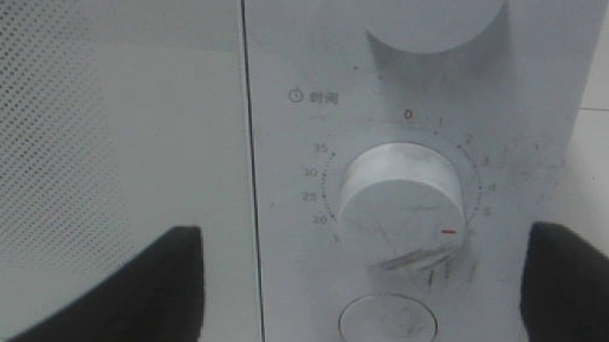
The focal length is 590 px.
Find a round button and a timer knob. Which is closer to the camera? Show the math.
Round button: at (388, 329), depth ≈ 21.8 cm
Timer knob: at (402, 201), depth ≈ 16.6 cm
Compare the depths: 16.6 < 21.8
Answer: timer knob
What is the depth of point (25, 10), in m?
0.16
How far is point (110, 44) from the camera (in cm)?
16.6
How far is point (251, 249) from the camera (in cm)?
20.3
